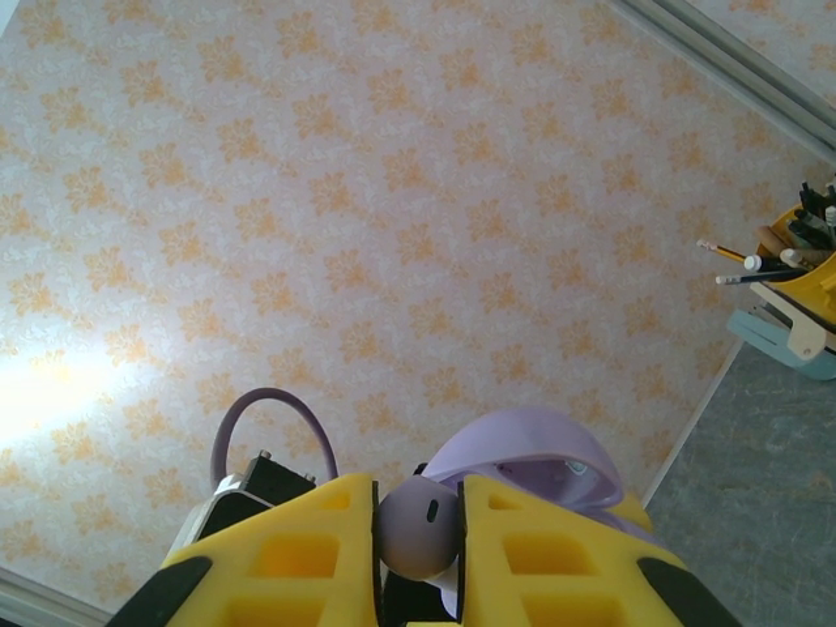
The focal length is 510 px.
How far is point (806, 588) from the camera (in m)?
0.418
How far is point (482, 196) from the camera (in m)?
0.648
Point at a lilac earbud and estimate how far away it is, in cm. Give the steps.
Location: (418, 521)
Endpoints: (419, 476), (419, 580)
Size in the image = 580 - 476 = 104 px
Physical size ~ 1.7 cm
Depth = focal length * physical size / size in the image = 510 * 1.7 / 104 = 8.3 cm
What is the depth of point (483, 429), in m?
0.108
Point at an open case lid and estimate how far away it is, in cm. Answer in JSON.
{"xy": [536, 464], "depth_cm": 9.9}
